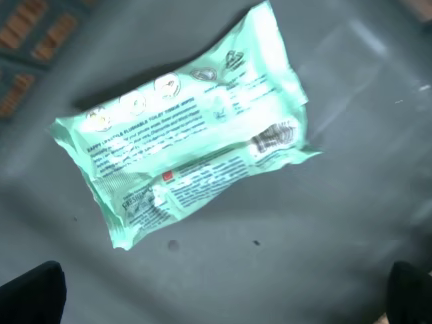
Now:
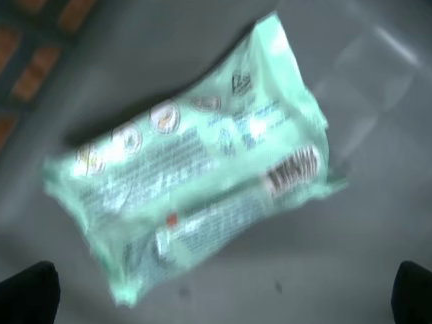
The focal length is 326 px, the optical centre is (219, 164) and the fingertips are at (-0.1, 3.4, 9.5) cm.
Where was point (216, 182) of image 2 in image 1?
[207, 143]
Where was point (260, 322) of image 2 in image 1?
[239, 273]
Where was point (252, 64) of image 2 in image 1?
[245, 43]
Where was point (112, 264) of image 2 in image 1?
[113, 211]
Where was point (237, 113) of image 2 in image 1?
[229, 84]
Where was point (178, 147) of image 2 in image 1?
[177, 110]
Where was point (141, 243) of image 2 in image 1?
[139, 194]
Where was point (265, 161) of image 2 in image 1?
[251, 127]
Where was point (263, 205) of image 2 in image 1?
[247, 165]
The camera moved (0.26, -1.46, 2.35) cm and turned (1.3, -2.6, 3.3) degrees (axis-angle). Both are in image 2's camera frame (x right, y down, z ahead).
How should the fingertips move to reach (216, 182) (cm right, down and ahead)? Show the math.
In image 1: (207, 143)
Lens distortion: small
Corrected for the turn = (207, 143) rotated by (-1.3, 2.6, -3.3) degrees = (221, 151)
Shift in y = 151 − 182 = -31 px
Pixels from centre = 151 − 164 = -13 px
Depth = (focal length × move down − pixels from centre × move ahead) / shift = (326 × (-1.46) − (-13) × 2.35) / (-31) = (-475.96 − (-30.55)) / (-31) = -445.41 / (-31) = 14.4 cm
Right of the camera = (x − centre x) × depth / focal length = (216 − 219) × 14.4 / 326 = -0.1 cm
Down from the camera = (y − centre y) × depth / focal length = (182 − 164) × 14.4 / 326 = 0.8 cm
Offset = (right, down, depth) − fingertips = (-0.1, 0.8, 14.4) − (-0.1, 3.4, 9.5) = (0.0, -2.6, 4.9) cm
If I closed now, would that point be between the fingertips? no
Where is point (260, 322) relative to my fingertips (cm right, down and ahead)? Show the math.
In image 1: (239, 273)
Lens distortion: small
Corrected for the turn = (239, 273) rotated by (-1.3, 2.6, -3.3) degrees = (261, 280)
Shift in y = 280 − 322 = -42 px
Pixels from centre = 280 − 164 = 116 px
Depth = (focal length × move down − pixels from centre × move ahead) / shift = (326 × (-1.46) − 116 × 2.35) / (-42) = (-475.96 − 272.6) / (-42) = -748.56 / (-42) = 17.8 cm
Right of the camera = (x − centre x) × depth / focal length = (260 − 219) × 17.8 / 326 = 2.2 cm
Down from the camera = (y − centre y) × depth / focal length = (322 − 164) × 17.8 / 326 = 8.6 cm
Offset = (right, down, depth) − fingertips = (2.2, 8.6, 17.8) − (-0.1, 3.4, 9.5) = (2.3, 5.2, 8.3) cm
If I closed now, would that point be between the fingertips? no
